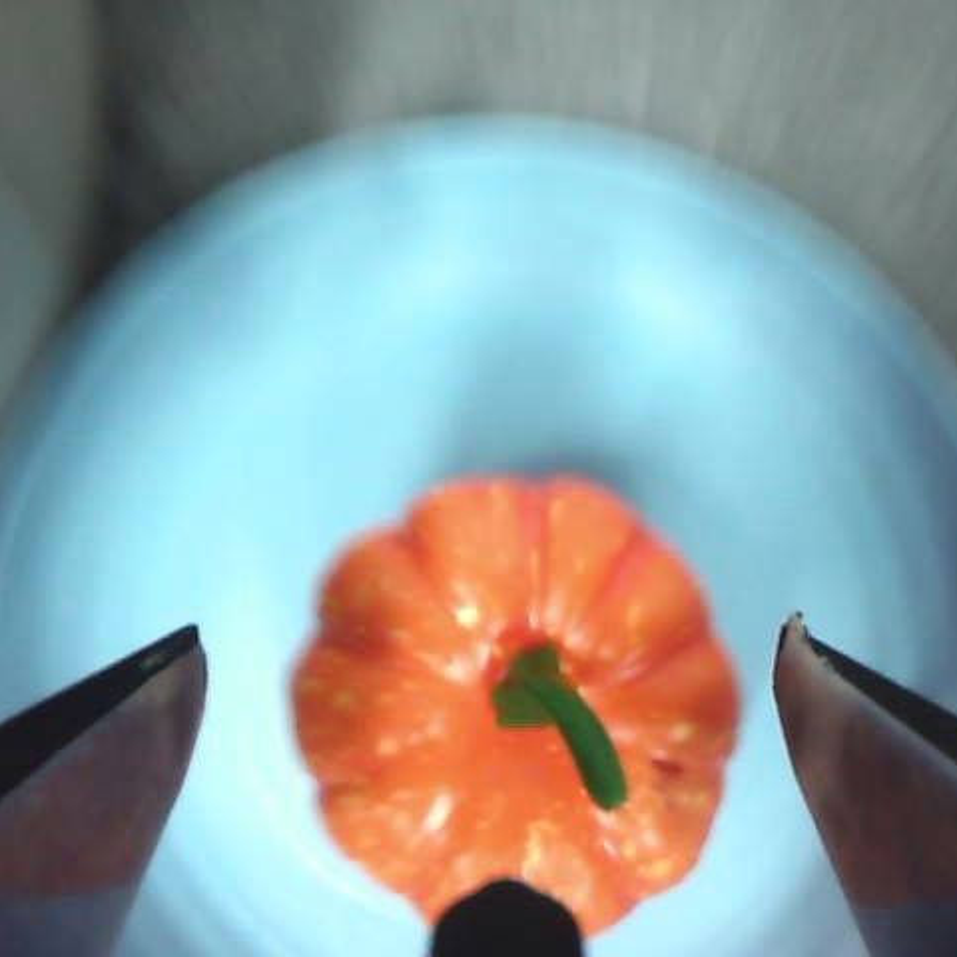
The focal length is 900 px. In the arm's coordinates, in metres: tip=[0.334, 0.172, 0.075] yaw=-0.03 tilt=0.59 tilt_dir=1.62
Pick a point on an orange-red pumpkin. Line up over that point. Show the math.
Orange-red pumpkin: pixel (517, 728)
Where the gripper would land: (492, 650)
Error right in the image ~ 0.004 m
Error up in the image ~ -0.011 m
Image right, in the arm's axes = (cos(yaw), sin(yaw)) = (cos(-0.03), sin(-0.03)) = (1.000, -0.030)
Image up, in the arm's axes = (-sin(yaw), cos(yaw)) = (0.030, 1.000)
Move = error right * image right + error up * image up = 0.004 * (1.000, -0.030) + (-0.011) * (0.030, 1.000) = (0.004, -0.011) m
Target = tip + move = (0.334, 0.172) + (0.004, -0.011) = (0.338, 0.161) m
Distance to move = sqrt(0.004**2 + (-0.011)**2) = 0.012 m
Lined up before moving (within 0.02 m)? 0.012 < 0.02, so yes
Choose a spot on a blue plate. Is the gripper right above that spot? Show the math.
Blue plate: pixel (497, 300)
Where the gripper would land: (492, 650)
Error right in the image ~ -0.001 m
Error up in the image ~ 0.079 m
Image right, in the arm's axes = (cos(yaw), sin(yaw)) = (cos(-0.03), sin(-0.03)) = (1.000, -0.030)
Image up, in the arm's axes = (-sin(yaw), cos(yaw)) = (0.030, 1.000)
Move = error right * image right + error up * image up = -0.001 * (1.000, -0.030) + 0.079 * (0.030, 1.000) = (0.001, 0.079) m
Target = tip + move = (0.334, 0.172) + (0.001, 0.079) = (0.335, 0.251) m
Distance to move = sqrt(0.001**2 + 0.079**2) = 0.079 m
Lined up (within 0.02 m)? 0.079 >= 0.02, so no
